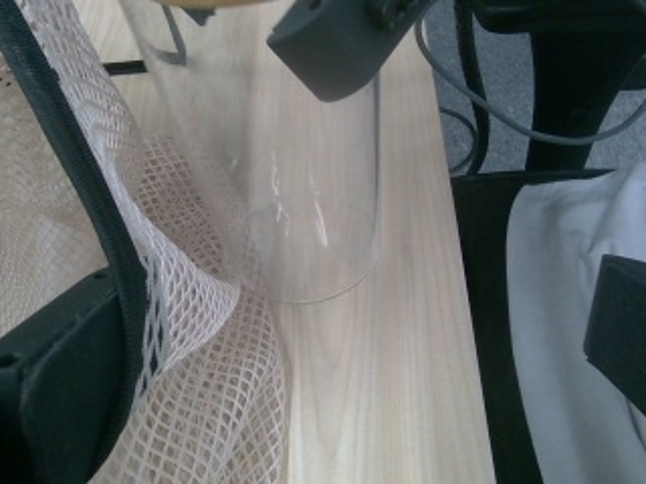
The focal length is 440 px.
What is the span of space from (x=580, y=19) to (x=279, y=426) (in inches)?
12.93

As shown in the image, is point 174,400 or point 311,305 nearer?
point 174,400

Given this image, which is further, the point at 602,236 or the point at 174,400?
the point at 602,236

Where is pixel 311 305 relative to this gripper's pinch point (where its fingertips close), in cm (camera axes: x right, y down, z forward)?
(-1.8, 2.7, 12.7)

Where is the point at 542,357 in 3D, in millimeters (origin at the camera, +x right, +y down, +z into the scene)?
(134, 71, 264)

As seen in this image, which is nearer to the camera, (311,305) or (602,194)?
(311,305)

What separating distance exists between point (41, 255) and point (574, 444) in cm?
32.2

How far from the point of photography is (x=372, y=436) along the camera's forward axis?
0.680 ft

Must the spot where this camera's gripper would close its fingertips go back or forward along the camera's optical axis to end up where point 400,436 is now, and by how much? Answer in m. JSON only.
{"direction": "forward", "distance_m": 0.092}

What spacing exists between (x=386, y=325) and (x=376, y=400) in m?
0.038

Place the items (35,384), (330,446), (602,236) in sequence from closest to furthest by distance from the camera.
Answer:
(35,384)
(330,446)
(602,236)

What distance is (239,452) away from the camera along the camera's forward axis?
0.203 m

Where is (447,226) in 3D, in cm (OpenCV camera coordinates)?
(7.3, -0.9, 25.7)

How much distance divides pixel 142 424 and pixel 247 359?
0.180 ft

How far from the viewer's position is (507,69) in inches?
47.06

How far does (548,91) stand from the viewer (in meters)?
0.392

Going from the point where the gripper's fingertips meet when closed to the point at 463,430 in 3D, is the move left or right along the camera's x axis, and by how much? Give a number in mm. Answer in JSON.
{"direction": "right", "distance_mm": 54}

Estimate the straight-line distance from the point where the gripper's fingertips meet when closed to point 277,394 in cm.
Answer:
12.6

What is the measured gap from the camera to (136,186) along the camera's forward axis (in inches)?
10.33

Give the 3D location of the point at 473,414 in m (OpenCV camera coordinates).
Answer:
(0.072, 0.083, 0.207)

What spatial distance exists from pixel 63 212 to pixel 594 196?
35.7cm

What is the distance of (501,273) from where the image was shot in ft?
1.044

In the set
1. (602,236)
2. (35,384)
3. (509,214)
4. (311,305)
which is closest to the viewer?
(35,384)

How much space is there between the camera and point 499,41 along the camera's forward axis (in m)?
1.250

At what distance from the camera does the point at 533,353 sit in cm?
26.7

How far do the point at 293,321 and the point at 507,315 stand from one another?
153mm

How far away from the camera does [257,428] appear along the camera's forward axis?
0.681 ft
